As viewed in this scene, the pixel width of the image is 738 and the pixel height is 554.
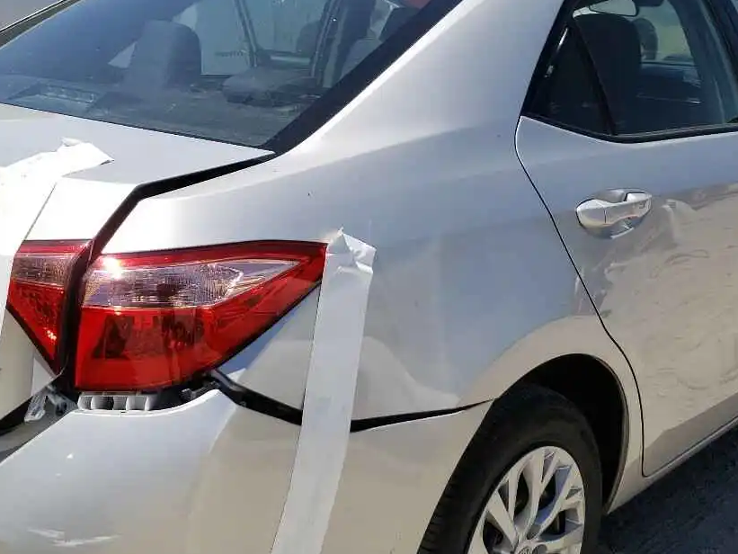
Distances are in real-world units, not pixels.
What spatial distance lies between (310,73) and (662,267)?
975 mm

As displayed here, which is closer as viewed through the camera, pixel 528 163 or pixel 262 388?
pixel 262 388

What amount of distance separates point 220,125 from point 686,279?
1.26 m

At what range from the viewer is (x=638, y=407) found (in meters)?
2.86

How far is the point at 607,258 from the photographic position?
262 cm

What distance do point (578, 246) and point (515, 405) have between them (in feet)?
1.24

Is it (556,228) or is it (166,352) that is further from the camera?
(556,228)

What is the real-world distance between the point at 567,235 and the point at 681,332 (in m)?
0.61

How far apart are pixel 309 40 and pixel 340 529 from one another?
1147 mm

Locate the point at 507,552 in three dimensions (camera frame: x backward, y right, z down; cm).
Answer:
(-250, 30, 59)

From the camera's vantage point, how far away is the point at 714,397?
3215 millimetres

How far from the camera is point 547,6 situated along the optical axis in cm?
275

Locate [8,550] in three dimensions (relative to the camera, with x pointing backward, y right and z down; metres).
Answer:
(-1.91, -0.59, 0.45)

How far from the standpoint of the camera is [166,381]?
1.88m

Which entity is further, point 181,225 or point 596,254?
point 596,254

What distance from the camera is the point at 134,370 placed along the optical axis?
1.88 meters

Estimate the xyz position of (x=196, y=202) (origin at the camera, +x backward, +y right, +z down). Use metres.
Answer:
(-1.95, -0.29, -0.12)

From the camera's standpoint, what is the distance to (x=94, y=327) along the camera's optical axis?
6.16ft

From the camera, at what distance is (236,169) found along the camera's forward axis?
6.86ft

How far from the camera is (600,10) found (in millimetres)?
2960

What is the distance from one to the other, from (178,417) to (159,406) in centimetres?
4
